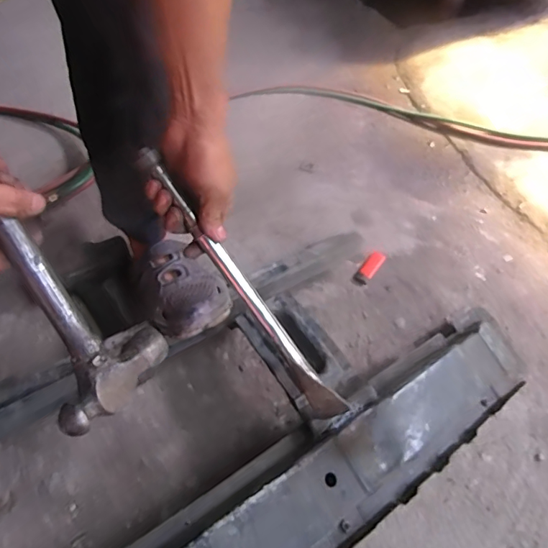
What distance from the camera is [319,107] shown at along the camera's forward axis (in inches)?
44.70

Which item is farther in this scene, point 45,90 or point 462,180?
point 45,90

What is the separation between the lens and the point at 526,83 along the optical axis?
1187mm

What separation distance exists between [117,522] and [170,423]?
12.4cm

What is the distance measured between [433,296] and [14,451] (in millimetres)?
671

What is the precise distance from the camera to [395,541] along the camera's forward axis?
61.6 centimetres

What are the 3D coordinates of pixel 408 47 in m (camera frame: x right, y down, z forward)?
(0.386, -0.652, 1.307)

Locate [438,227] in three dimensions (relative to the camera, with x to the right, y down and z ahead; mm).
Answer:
(316, -95, 936)

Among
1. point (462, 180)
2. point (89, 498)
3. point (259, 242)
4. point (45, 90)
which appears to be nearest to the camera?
point (89, 498)

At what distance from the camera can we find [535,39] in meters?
1.236

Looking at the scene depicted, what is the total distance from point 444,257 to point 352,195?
21.1 cm

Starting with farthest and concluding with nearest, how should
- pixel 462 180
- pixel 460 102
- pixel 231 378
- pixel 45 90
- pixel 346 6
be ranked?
pixel 346 6 > pixel 45 90 > pixel 460 102 > pixel 462 180 > pixel 231 378

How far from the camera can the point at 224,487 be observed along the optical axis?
1.784ft

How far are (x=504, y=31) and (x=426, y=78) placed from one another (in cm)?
29.5

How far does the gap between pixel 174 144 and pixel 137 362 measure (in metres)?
0.214

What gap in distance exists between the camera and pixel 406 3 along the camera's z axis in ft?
6.061

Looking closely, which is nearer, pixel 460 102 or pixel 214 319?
pixel 214 319

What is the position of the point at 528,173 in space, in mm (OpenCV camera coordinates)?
(538, -219, 1026)

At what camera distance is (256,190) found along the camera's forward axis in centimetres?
90.8

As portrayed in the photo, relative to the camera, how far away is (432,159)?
105.7 cm

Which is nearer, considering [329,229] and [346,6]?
[329,229]

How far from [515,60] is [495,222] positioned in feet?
1.854

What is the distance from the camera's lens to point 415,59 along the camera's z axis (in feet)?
4.149
